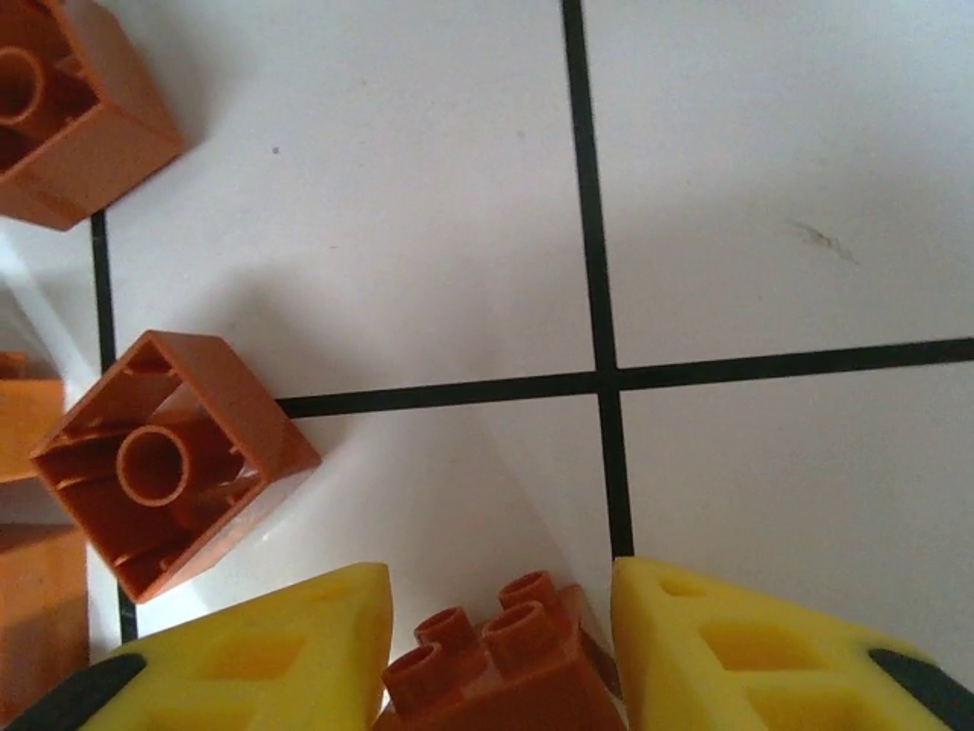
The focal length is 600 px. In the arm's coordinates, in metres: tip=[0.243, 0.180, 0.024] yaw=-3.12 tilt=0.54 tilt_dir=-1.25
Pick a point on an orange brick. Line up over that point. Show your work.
Orange brick: pixel (496, 670)
Where the gripper would land: (499, 594)
Error right in the image: about 0.001 m
Error up in the image: about -0.007 m
Image right, in the arm's axes = (cos(yaw), sin(yaw)) = (cos(-3.12), sin(-3.12)) = (-1.000, -0.022)
Image up, in the arm's axes = (-sin(yaw), cos(yaw)) = (0.022, -1.000)
Move = error right * image right + error up * image up = 0.001 * (-1.000, -0.022) + (-0.007) * (0.022, -1.000) = (-0.001, 0.007) m
Target = tip + move = (0.243, 0.180) + (-0.001, 0.007) = (0.242, 0.187) m
Length of the move = sqrt((-0.001)^2 + 0.007^2) = 0.007 m
Already lined up (within 0.02 m)? 0.007 < 0.02, so yes
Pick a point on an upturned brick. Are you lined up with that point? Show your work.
Upturned brick: pixel (168, 457)
Where the gripper would land: (499, 594)
Error right in the image: about -0.060 m
Error up in the image: about 0.021 m
Image right, in the arm's axes = (cos(yaw), sin(yaw)) = (cos(-3.12), sin(-3.12)) = (-1.000, -0.022)
Image up, in the arm's axes = (-sin(yaw), cos(yaw)) = (0.022, -1.000)
Move = error right * image right + error up * image up = -0.060 * (-1.000, -0.022) + 0.021 * (0.022, -1.000) = (0.060, -0.020) m
Target = tip + move = (0.243, 0.180) + (0.060, -0.020) = (0.303, 0.160) m
Length of the move = sqrt(0.060^2 + (-0.020)^2) = 0.063 m
Lined up (within 0.02 m)? 0.063 >= 0.02, so no
